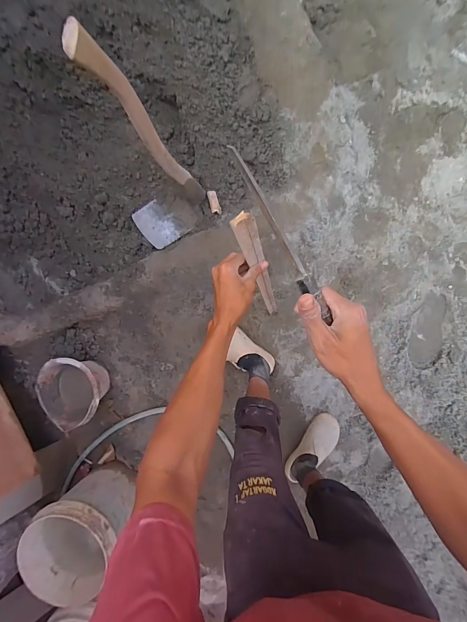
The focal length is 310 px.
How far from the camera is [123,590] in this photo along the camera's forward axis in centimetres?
23.5

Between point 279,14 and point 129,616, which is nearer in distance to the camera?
point 129,616

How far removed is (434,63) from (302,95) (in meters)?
0.521

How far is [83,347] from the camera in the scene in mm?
1228

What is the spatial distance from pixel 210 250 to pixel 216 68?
2.061ft

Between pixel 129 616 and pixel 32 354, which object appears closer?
pixel 129 616

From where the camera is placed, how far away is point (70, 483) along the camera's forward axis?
1312mm

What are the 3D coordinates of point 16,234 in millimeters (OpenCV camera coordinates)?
(-912, -321, 1292)

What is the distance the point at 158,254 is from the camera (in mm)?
1102

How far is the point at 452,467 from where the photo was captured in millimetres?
322

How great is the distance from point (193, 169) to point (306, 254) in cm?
51.5

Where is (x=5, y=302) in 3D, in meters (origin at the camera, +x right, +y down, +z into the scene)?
(-0.921, -0.035, 1.243)

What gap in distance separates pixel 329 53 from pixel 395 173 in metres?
0.493

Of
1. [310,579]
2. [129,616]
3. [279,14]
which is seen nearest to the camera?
[129,616]

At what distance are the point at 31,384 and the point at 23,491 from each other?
401 millimetres

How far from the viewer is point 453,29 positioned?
1.085m

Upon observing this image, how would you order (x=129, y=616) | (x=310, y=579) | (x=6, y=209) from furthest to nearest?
(x=6, y=209) > (x=310, y=579) > (x=129, y=616)

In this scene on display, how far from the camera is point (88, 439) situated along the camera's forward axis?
1312mm

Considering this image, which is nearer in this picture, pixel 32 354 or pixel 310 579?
pixel 310 579

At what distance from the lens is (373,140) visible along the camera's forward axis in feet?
3.688

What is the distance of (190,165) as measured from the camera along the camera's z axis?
111.2 cm

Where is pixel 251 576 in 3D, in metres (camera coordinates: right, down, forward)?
(0.030, 0.439, 0.509)

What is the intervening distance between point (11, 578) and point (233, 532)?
109.8 cm
